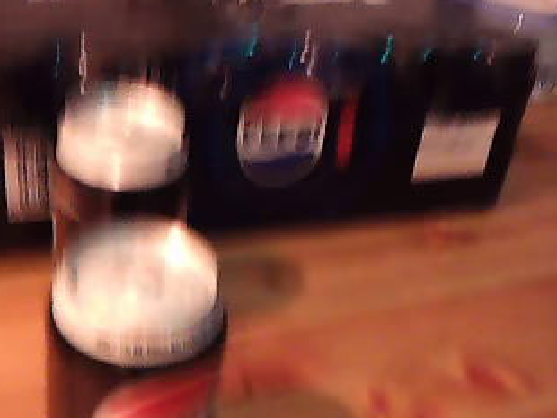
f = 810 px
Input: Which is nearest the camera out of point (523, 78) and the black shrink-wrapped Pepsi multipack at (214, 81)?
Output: the black shrink-wrapped Pepsi multipack at (214, 81)
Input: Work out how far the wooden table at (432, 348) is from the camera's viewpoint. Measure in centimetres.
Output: around 45.7 cm
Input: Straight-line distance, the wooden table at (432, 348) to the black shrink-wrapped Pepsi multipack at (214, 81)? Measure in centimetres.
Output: around 19.3 cm
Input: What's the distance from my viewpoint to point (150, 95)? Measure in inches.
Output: around 17.4 in
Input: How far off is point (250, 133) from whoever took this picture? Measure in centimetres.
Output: around 48.2 cm
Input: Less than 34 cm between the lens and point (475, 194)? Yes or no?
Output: no
